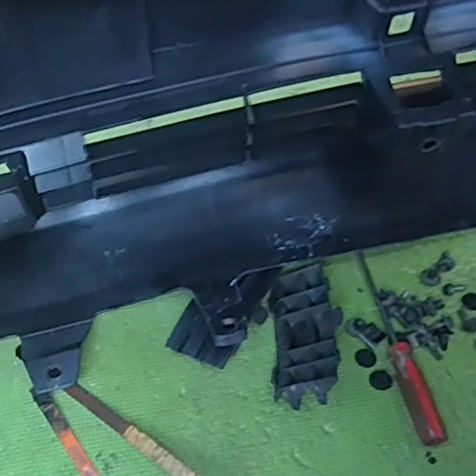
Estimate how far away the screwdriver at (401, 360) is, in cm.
52.7
